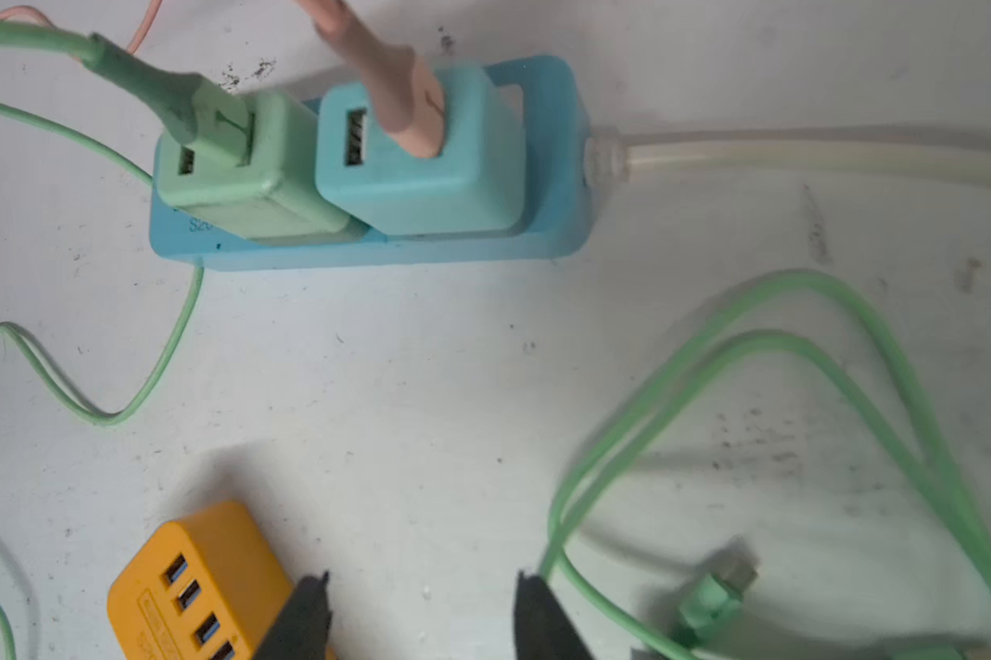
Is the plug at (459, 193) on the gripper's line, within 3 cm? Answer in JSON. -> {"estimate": false}
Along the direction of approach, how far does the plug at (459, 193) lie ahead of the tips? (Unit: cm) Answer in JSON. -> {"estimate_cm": 4.7}
